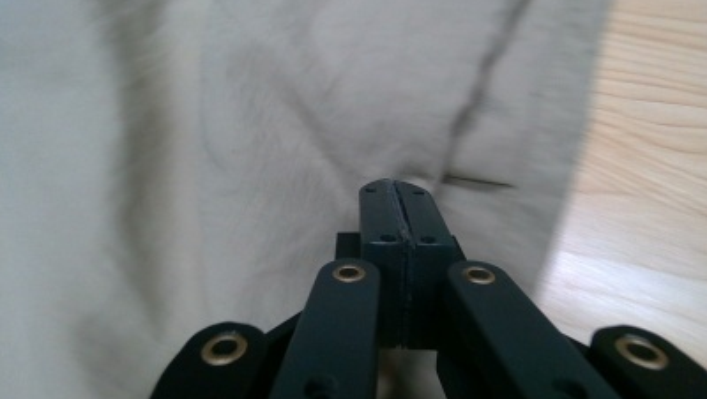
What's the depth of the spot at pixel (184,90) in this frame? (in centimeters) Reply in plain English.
Depth: 16.0 centimetres.
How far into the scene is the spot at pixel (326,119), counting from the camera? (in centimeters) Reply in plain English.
Estimated at 13.5 centimetres.
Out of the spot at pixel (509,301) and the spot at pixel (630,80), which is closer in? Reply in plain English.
The spot at pixel (509,301) is nearer the lens.
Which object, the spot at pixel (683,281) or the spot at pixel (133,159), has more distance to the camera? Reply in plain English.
I think the spot at pixel (133,159).
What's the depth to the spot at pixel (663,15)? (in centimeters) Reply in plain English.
It's roughly 14.5 centimetres from the lens.
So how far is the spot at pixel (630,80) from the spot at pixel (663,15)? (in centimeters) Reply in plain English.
Just about 3.7 centimetres.
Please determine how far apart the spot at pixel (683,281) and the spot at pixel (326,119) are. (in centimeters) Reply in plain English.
They're about 11.8 centimetres apart.
